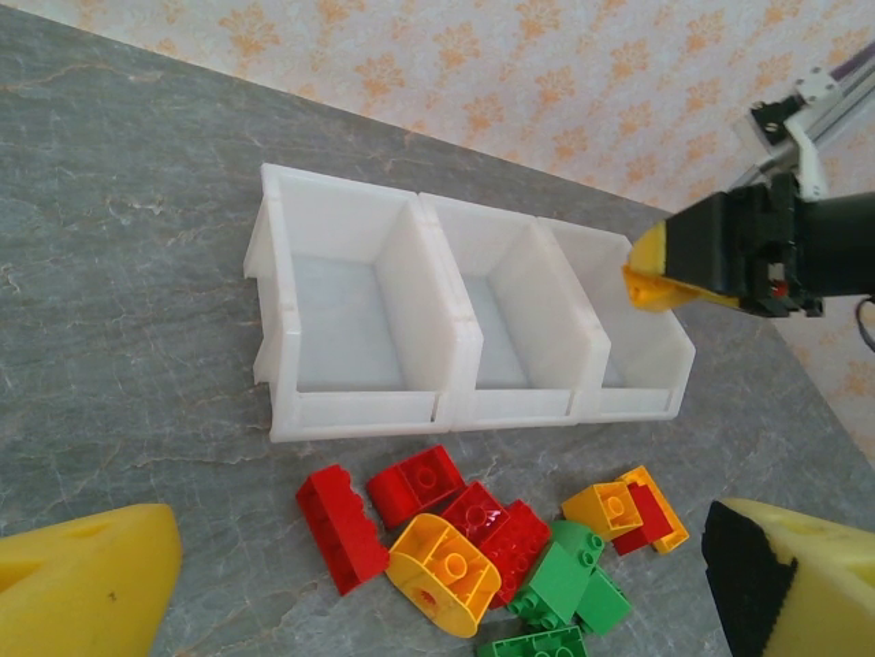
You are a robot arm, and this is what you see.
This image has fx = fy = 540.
(1) Which side of the green brick seen at 603,608, left or right from the camera's view, can a gripper come in from sideways with no risk of bumping the red lego seen at 345,533?
Solution: right
(2) Suppose the red lego seen at 345,533 stays put and the green brick seen at 603,608 gets nudged toward it. Seen from the camera, does the green brick seen at 603,608 slide right or left?
Solution: left
